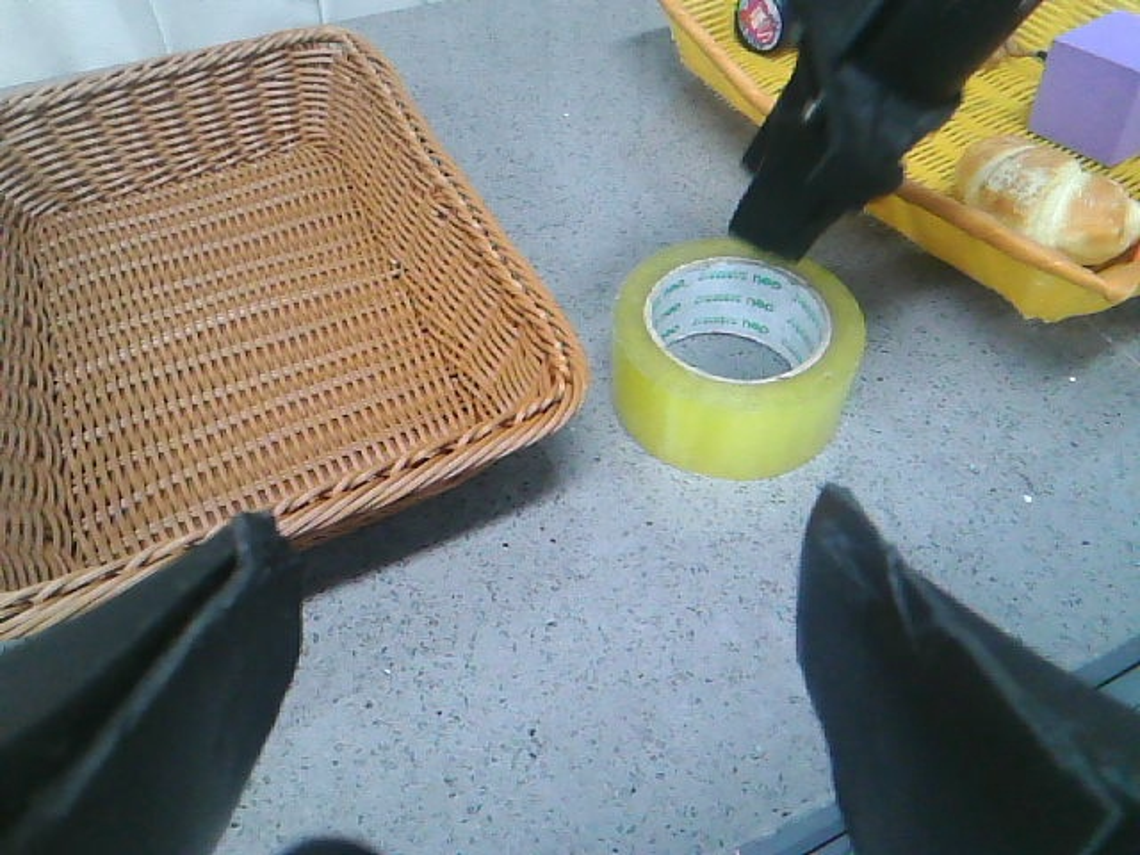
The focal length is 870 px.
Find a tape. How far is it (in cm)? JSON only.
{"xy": [706, 423], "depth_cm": 36.1}
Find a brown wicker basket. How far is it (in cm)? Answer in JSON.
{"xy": [268, 307], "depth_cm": 43.7}
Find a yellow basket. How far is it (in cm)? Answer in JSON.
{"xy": [1035, 276], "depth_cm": 39.1}
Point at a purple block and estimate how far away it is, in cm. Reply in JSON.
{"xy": [1087, 107], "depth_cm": 51.3}
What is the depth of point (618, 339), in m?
0.376
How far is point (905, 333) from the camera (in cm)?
44.3
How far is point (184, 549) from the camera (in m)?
0.287
